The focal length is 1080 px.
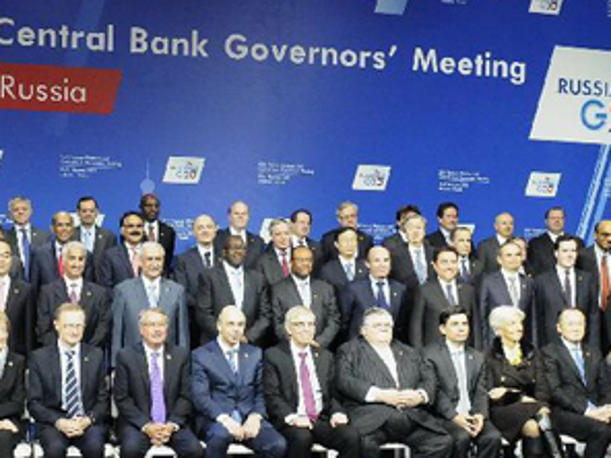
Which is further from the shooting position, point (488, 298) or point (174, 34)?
point (174, 34)

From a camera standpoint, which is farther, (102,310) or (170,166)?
(170,166)

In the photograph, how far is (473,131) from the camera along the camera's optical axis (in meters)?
9.42

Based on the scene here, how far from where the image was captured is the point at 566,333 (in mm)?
6592

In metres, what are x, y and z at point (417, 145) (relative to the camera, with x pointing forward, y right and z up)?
(9.24, 0.93, 0.69)

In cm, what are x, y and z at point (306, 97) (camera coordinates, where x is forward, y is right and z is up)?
(894, 0, 107)

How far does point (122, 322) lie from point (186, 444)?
39.9 inches

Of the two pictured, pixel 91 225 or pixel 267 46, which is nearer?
pixel 91 225

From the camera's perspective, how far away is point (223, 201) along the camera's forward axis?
28.6ft

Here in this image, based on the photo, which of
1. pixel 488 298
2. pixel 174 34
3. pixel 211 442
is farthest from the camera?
pixel 174 34

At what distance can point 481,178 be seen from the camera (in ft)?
30.9

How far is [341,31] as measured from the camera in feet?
29.7

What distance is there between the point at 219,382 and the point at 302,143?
3.43 m

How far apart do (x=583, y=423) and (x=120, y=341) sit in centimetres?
271

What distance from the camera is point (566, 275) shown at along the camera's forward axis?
7.58 metres

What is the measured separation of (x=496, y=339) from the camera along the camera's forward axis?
6.64 metres

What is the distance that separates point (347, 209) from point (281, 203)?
1213 millimetres

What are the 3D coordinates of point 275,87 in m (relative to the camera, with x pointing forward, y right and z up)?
(8.87, -0.25, 1.15)

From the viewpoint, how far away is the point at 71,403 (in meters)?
5.66

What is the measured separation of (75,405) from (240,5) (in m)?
4.22

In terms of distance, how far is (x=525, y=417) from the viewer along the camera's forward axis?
6.23 m

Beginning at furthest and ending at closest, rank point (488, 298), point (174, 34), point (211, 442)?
point (174, 34) → point (488, 298) → point (211, 442)

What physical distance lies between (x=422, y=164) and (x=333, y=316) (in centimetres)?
289
